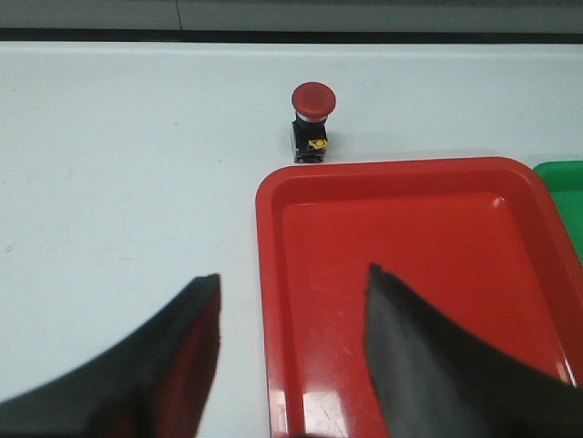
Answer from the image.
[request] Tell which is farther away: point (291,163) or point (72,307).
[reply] point (291,163)
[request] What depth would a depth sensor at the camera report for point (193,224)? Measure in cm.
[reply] about 40.3 cm
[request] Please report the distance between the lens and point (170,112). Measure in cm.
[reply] about 46.4 cm
